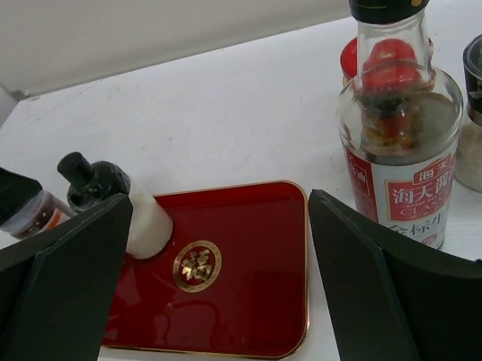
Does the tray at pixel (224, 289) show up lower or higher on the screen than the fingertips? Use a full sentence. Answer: In the image, the tray at pixel (224, 289) appears lower than the fingertips.
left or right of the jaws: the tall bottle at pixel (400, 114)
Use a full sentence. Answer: Relative to the end effector, the tall bottle at pixel (400, 114) falls on the right.
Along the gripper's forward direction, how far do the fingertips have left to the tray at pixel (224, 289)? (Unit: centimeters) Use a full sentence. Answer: Measured along the approach axis, the fingertips are short of the tray by 3.7 centimetres.
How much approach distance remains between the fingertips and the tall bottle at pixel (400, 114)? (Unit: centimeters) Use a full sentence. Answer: In the gripper's forward direction, the gap from the tips to the tall bottle at pixel (400, 114) measures 4.7 centimetres.
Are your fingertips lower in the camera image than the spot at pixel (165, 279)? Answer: No.
